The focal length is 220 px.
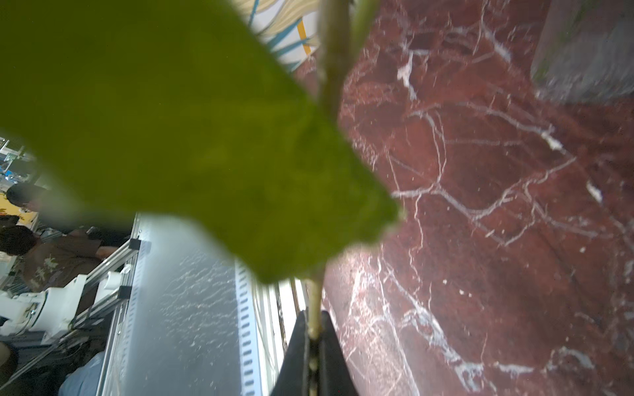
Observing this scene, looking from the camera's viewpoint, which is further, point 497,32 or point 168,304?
point 168,304

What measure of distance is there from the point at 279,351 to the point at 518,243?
28.9 centimetres

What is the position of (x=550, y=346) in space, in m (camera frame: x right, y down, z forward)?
(0.185, 0.109, 0.172)

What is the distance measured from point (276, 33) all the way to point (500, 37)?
1.474 feet

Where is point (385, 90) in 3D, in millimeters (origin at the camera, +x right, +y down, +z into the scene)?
(116, -153, 350)

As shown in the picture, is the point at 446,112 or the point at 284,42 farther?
the point at 284,42

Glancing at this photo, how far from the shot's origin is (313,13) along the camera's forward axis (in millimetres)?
520

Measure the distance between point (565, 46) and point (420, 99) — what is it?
5.46 inches

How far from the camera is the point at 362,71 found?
39.3 centimetres

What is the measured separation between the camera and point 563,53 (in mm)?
191

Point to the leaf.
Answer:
[205,137]

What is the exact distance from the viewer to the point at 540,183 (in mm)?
208

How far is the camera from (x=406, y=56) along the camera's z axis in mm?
350

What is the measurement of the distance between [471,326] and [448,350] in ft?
0.097

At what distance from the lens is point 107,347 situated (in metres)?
0.548

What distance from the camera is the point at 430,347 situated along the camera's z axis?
21.1 cm

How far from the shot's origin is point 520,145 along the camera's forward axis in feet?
0.743

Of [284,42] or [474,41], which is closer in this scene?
[474,41]
